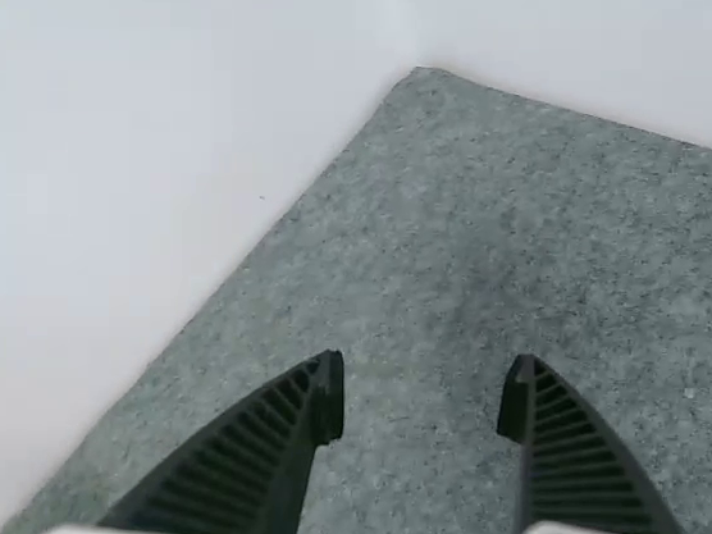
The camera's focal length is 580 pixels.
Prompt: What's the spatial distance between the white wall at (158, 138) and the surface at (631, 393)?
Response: ~328 mm

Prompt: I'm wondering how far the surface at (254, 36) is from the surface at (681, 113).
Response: ~290 mm

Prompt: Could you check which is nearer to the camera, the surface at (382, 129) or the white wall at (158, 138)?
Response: The white wall at (158, 138)

